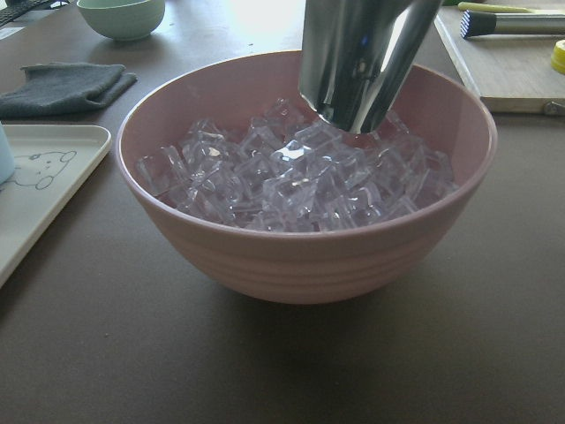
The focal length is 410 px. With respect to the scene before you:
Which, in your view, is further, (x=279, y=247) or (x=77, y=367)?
(x=77, y=367)

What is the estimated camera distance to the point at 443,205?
162 mm

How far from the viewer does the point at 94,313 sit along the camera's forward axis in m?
0.25

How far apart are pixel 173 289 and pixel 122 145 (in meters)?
0.10

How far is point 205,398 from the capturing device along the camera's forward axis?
0.21 m

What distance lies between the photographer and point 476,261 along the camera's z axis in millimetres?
266

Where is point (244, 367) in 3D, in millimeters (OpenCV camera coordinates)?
(-21, 81, 218)

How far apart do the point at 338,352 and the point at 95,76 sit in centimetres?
46.4

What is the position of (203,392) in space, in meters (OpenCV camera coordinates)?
(-0.040, 0.091, 0.209)

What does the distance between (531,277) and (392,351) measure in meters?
0.11

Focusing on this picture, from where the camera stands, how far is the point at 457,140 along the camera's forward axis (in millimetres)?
239

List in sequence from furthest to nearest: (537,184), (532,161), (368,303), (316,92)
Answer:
(532,161), (537,184), (368,303), (316,92)

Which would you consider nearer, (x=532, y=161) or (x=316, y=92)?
(x=316, y=92)

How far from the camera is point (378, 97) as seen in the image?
0.697 ft

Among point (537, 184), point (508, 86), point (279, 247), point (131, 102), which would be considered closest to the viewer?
point (279, 247)

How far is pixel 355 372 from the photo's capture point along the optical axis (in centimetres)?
21.3

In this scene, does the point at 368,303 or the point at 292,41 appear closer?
the point at 368,303

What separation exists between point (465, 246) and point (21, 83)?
569 millimetres

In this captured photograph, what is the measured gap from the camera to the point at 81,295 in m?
0.26

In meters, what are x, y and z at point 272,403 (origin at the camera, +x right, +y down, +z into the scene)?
(-0.005, 0.093, 0.203)

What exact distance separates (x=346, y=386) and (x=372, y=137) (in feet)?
0.53

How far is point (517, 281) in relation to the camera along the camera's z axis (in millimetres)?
252

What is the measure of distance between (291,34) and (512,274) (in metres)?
0.51
